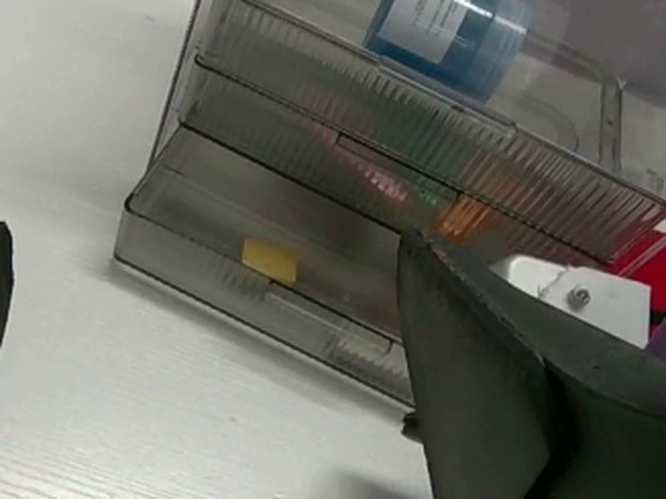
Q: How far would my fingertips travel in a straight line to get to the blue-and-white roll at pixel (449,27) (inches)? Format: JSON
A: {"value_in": 11.6}
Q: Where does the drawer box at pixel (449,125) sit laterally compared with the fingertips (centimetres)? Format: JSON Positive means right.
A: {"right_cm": 11.3}
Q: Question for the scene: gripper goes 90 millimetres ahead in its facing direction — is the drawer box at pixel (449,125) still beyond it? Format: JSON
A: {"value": true}
